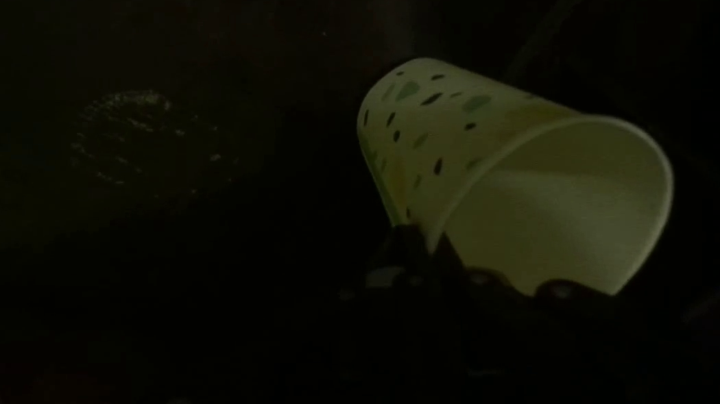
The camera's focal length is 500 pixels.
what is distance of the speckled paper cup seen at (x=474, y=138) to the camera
15.3 centimetres.

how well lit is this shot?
very dark and dim

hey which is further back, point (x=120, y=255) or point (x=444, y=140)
Point (x=120, y=255).

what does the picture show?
a pale cup with dark and greenish speckles is tipped on its side near dark gripper parts, with a faint wet-looking ring on the dark surface to the left.

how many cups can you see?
just one

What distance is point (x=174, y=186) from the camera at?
25.2 centimetres.

